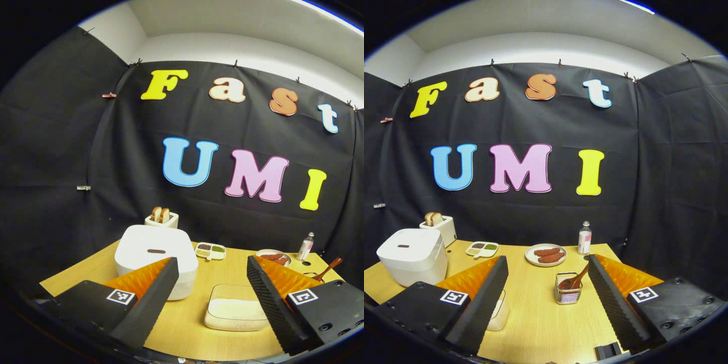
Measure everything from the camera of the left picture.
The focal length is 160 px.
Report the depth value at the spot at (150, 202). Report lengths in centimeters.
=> 97.5 centimeters.
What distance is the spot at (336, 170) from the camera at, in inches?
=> 27.9 inches.
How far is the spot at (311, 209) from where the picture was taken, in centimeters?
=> 76.4 centimeters.
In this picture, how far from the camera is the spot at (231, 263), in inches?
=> 25.6 inches.
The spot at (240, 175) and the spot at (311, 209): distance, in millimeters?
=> 541 millimeters.
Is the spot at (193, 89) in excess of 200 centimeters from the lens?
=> No.
